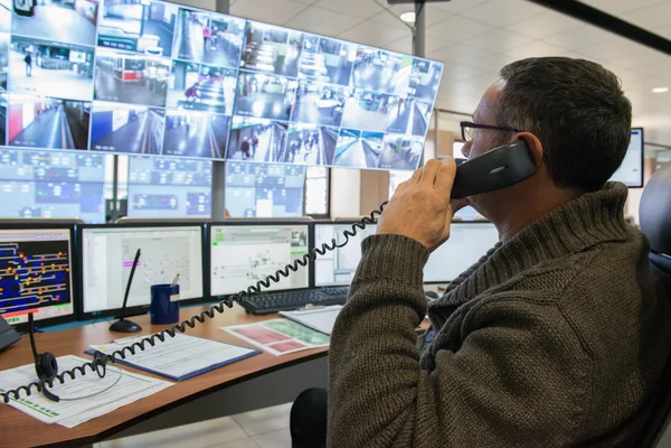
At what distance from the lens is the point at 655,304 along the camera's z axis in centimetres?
77

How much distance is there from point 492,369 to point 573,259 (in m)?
0.23

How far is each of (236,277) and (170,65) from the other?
3.66 ft

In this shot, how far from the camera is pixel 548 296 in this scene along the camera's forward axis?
0.68 m

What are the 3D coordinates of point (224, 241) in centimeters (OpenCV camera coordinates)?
(-45, 7, 190)

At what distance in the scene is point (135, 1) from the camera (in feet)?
7.04

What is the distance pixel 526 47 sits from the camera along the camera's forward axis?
4867 mm

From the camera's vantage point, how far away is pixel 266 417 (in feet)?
8.61

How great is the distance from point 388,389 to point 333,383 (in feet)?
0.32

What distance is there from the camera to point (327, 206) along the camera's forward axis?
21.7 feet

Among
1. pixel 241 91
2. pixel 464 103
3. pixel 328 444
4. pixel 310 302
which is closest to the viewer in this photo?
pixel 328 444

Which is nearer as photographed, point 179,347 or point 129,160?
point 179,347

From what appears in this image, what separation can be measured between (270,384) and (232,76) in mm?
1546

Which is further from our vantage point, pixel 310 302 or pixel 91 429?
pixel 310 302

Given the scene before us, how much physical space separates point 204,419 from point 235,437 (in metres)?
0.44

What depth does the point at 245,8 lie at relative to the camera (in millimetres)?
4004

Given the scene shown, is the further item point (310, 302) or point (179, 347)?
point (310, 302)

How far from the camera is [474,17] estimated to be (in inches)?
164

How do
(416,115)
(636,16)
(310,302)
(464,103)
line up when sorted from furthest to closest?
(464,103)
(636,16)
(416,115)
(310,302)

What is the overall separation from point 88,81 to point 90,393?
5.25 ft

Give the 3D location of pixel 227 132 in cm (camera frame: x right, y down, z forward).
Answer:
(-57, -48, 248)

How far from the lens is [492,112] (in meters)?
0.92

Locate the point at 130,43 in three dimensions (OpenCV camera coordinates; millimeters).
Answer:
(-946, -832, 2180)
